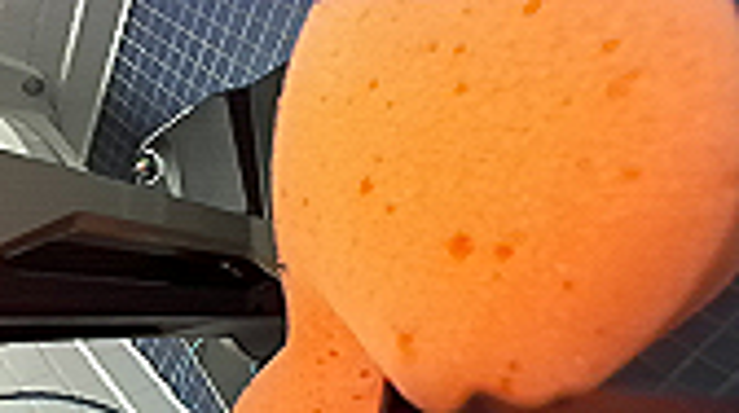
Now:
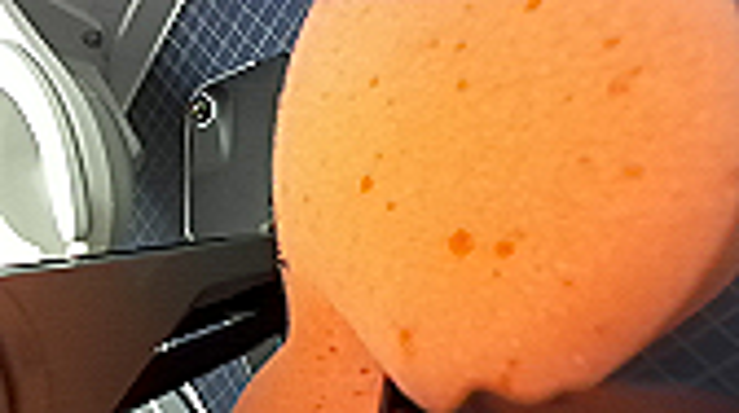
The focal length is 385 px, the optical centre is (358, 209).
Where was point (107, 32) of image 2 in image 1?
[49, 80]
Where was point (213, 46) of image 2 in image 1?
[159, 73]
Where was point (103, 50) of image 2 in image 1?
[48, 98]
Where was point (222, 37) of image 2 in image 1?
[166, 63]
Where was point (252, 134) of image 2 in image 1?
[196, 155]
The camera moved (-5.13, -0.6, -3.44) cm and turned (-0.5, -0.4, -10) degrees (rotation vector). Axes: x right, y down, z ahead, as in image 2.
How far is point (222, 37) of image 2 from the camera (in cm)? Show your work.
In image 1: (166, 63)
Lens distortion: small
Without the rotation = (166, 63) rotated by (0.5, 0.4, 10) degrees = (197, 29)
Disparity in x = 197 - 222 = -25 px
Pixels from centre = 197 - 358 = -161 px
Depth = (focal length * move right - pixels from centre * move ahead) / disparity = (385 * (-5.13) - (-161) * (-3.44)) / (-25) = (-1975.05 - 553.84) / (-25) = -2528.89 / (-25) = 101.2 cm
